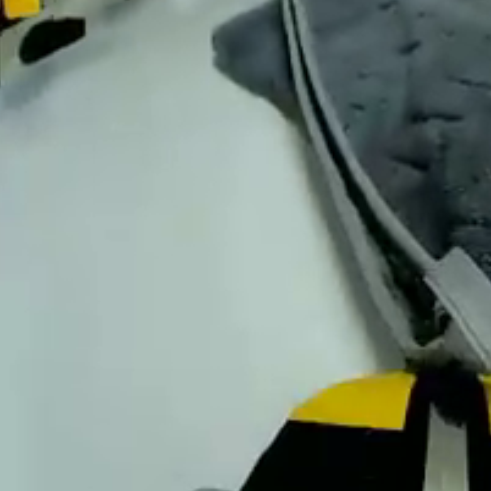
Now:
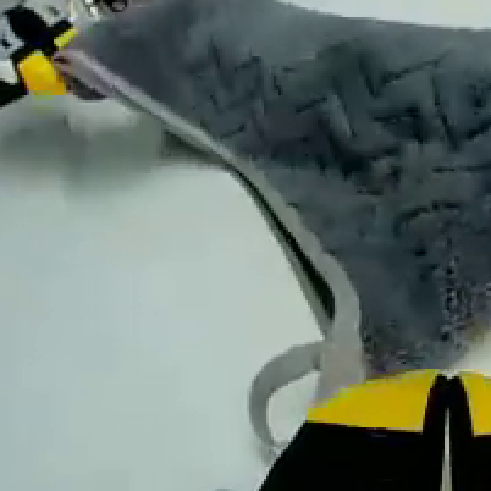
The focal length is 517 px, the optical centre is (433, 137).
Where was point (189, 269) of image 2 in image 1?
[194, 313]
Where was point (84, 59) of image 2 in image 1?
moved
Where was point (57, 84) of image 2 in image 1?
moved
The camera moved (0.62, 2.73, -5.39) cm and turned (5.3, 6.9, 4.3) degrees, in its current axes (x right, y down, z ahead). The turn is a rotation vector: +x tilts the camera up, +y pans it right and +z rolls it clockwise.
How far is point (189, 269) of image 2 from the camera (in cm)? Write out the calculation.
In image 1: (194, 313)
Lens distortion: too large to triangulate
Depth by eye ≈ 19.9 cm
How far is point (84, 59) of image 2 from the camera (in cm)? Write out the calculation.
In image 1: it moved, so can't triangulate
Depth by eye ≈ 27.1 cm
